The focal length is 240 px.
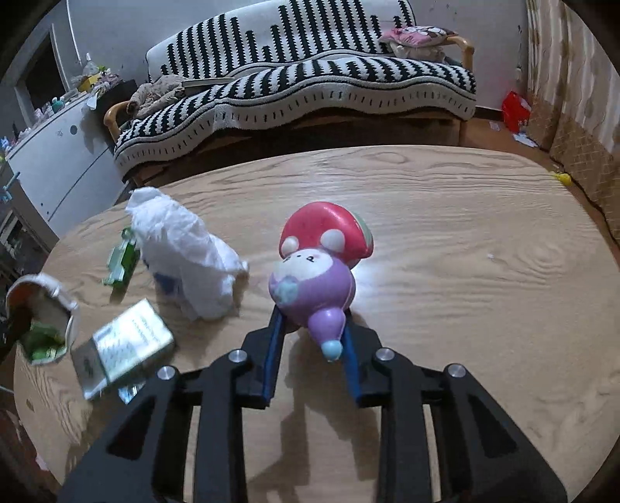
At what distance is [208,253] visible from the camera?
0.525ft

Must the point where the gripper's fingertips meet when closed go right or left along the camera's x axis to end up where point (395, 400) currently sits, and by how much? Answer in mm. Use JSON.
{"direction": "right", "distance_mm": 23}

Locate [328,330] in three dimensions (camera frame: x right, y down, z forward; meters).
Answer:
(0.007, 0.031, 0.095)

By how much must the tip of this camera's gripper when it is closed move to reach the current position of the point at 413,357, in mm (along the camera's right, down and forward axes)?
(66, 31, 7)

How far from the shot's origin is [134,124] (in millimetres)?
735

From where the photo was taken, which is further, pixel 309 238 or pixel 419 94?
pixel 419 94

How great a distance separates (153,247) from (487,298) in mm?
247

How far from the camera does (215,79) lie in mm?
751

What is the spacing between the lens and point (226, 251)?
0.599 ft

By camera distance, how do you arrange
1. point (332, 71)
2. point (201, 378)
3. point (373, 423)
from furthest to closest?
point (332, 71), point (373, 423), point (201, 378)

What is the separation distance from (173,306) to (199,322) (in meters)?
0.038

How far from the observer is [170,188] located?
325 millimetres

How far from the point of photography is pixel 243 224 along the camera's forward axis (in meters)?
0.238

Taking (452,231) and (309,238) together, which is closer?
(309,238)

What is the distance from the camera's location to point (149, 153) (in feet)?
2.496

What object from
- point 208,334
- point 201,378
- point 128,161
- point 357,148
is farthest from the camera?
point 128,161

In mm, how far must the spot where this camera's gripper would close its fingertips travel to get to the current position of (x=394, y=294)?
71

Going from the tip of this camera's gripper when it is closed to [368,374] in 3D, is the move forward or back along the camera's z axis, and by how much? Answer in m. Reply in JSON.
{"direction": "back", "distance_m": 0.058}

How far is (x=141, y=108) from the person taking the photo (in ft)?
2.577

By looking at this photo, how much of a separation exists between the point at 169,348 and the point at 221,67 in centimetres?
135.5

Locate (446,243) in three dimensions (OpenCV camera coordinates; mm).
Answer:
(119, -10, 186)

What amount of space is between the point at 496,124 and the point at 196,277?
220.0cm

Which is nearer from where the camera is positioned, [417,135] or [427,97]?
[427,97]

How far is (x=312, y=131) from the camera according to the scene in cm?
78.8

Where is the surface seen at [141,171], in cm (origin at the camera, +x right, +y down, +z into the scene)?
(-76.1, -37.2, 82.2)

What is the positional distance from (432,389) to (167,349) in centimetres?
18.6

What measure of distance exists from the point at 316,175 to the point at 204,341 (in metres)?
0.213
